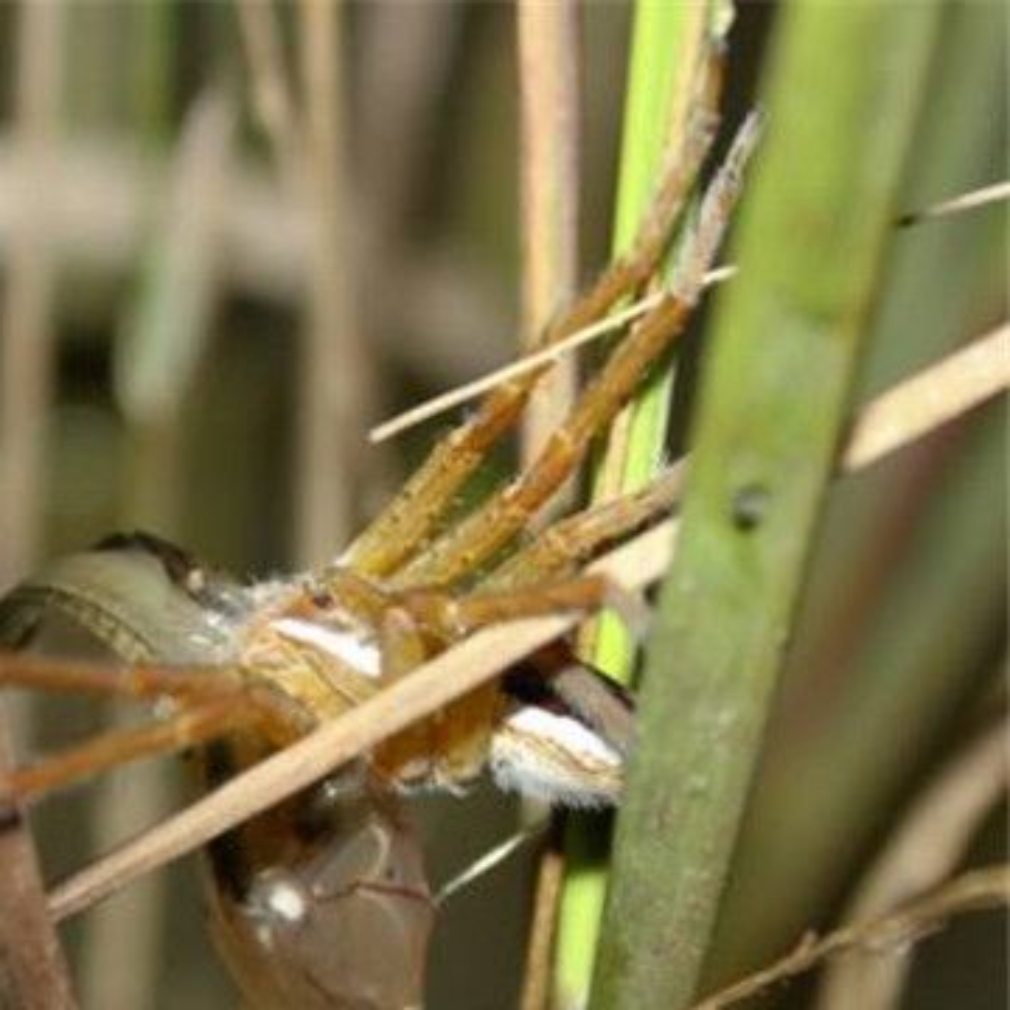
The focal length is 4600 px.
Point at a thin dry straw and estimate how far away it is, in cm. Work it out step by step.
Position in the image: (528, 363)
Opposite edges: (368, 439), (733, 267)
Apparent size = sqrt((733 - 368)^2 + (439 - 267)^2) = 403 px
Real size: about 1.4 cm
Depth = focal length * real size / apparent size = 4600 * 1.4 / 403 = 16.0 cm
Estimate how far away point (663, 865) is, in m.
0.147
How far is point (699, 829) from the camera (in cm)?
14.5
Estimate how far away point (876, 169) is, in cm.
12.6
